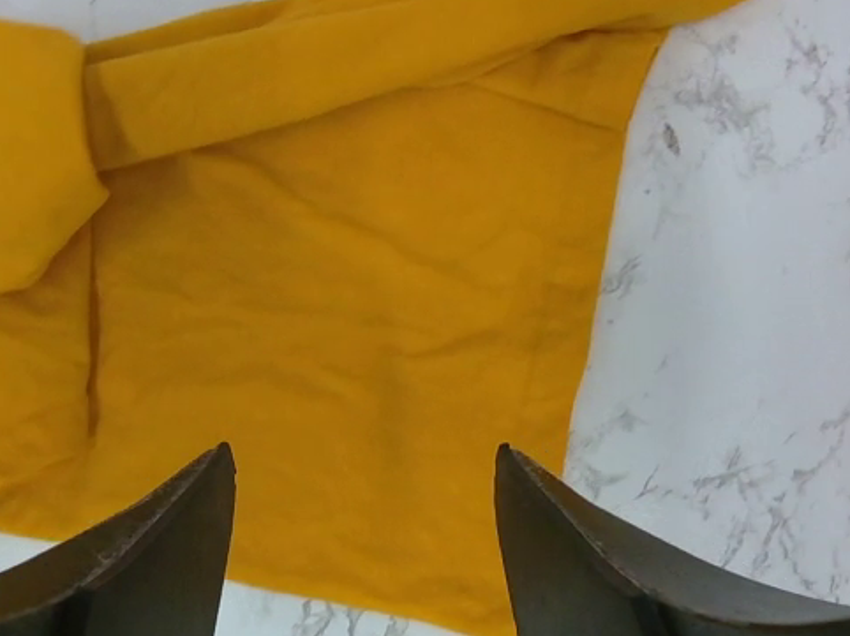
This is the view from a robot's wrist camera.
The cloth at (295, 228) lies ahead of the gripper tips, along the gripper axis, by 14.4 cm.
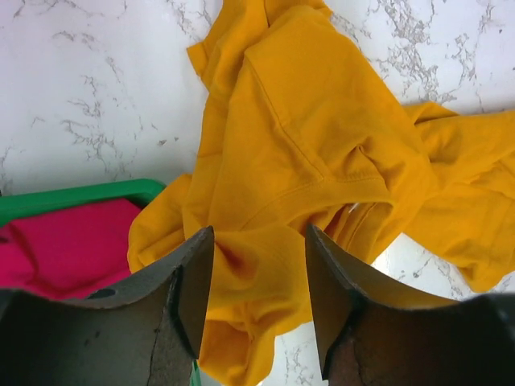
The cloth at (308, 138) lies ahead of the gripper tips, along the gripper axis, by 10.3 cm.
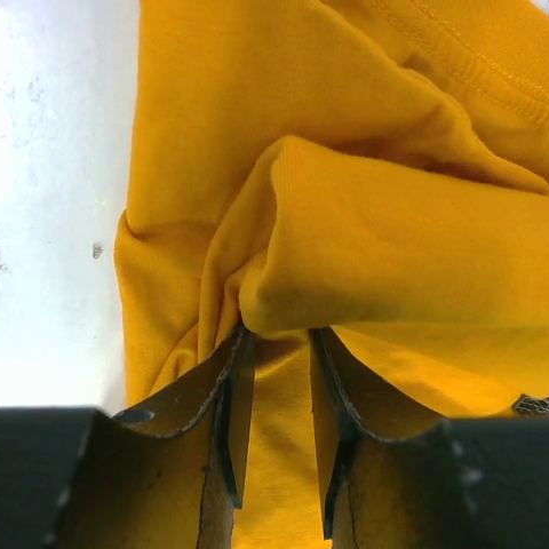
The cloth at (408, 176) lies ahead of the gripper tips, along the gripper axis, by 2.8 cm.
